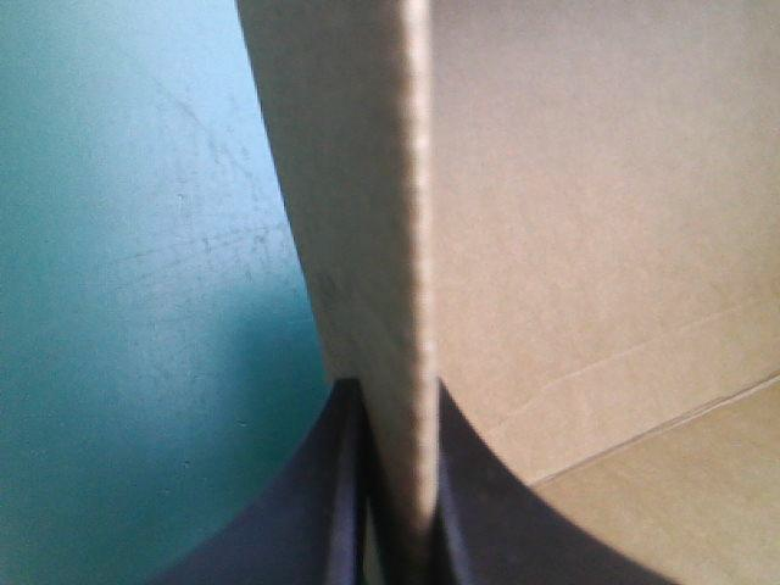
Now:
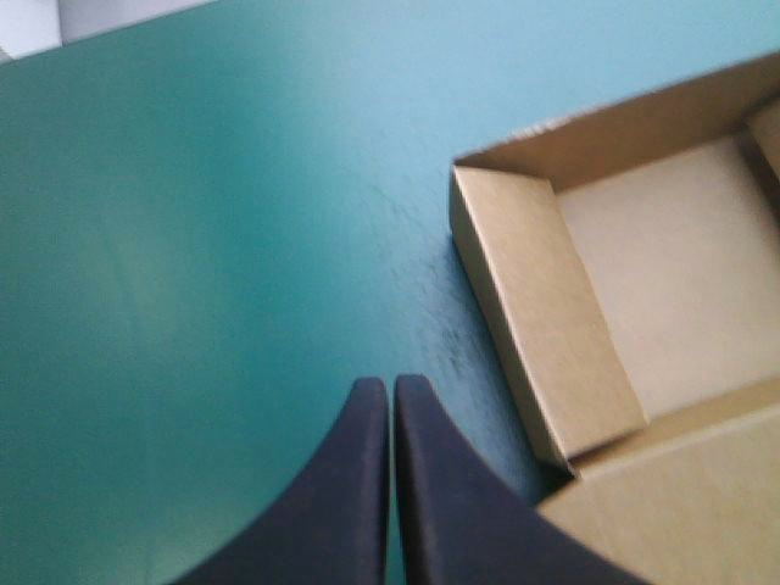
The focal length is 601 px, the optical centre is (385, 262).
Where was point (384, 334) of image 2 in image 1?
[180, 327]
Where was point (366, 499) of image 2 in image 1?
on the gripper
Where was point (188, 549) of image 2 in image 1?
out of view
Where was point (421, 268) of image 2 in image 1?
[244, 237]
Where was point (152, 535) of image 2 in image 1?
out of view
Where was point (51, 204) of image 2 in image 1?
out of view
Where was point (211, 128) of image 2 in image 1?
out of view
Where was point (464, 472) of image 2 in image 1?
on the gripper
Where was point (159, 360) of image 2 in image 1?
out of view
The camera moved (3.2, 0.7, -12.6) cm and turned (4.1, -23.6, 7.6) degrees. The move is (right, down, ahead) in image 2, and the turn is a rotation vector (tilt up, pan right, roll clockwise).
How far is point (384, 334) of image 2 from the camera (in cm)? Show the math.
In image 1: (180, 327)
Lens distortion: small
With the camera's turn undone = (180, 327) rotated by (-4.1, 23.6, -7.6) degrees = (446, 377)
Shift in x = 446 - 384 = 62 px
Pixels from centre = 446 - 385 = 61 px
Depth = (focal length * move right - pixels from centre * move ahead) / shift = (601 * 3.2 - 61 * (-12.6)) / 62 = (1923.2 - (-768.6)) / 62 = 2691.8 / 62 = 43.4 cm
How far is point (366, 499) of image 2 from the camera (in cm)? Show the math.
In image 1: it moves with the camera, so can't triangulate
Estimated depth: about 7.5 cm
